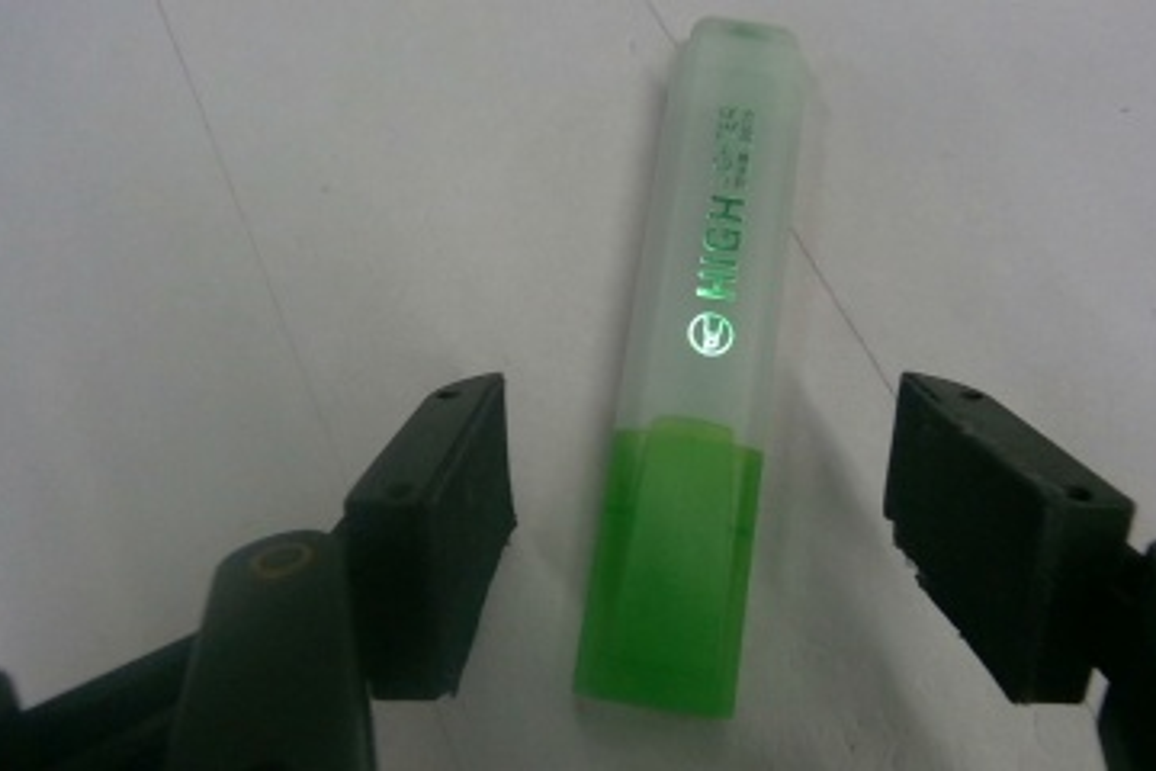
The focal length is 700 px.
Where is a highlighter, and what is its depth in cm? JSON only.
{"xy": [659, 647], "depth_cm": 9.8}
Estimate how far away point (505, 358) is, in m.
0.123
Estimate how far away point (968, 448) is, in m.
0.077
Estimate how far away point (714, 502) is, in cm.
10.3
